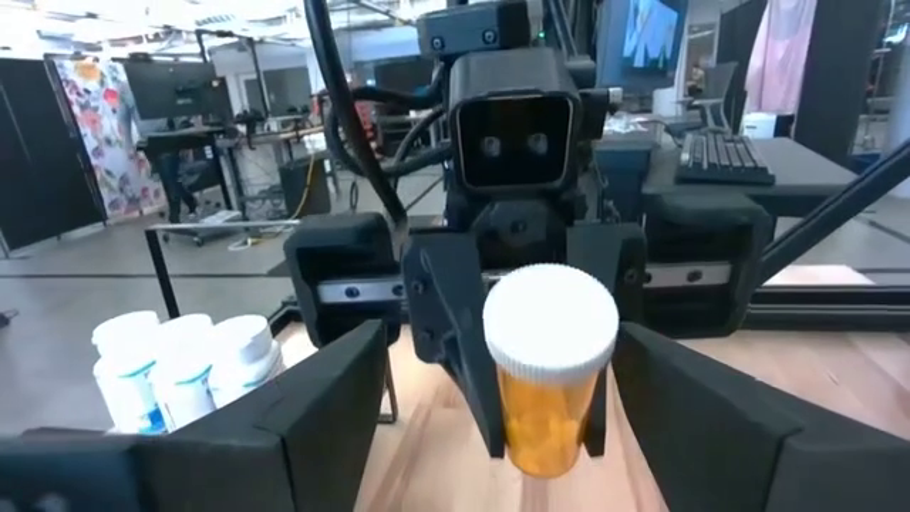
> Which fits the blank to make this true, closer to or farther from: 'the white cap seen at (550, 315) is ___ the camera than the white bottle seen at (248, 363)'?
closer to
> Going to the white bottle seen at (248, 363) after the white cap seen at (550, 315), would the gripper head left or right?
left
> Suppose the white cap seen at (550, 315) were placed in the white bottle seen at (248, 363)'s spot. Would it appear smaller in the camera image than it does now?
yes
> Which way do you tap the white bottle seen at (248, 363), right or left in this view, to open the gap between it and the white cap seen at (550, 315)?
left
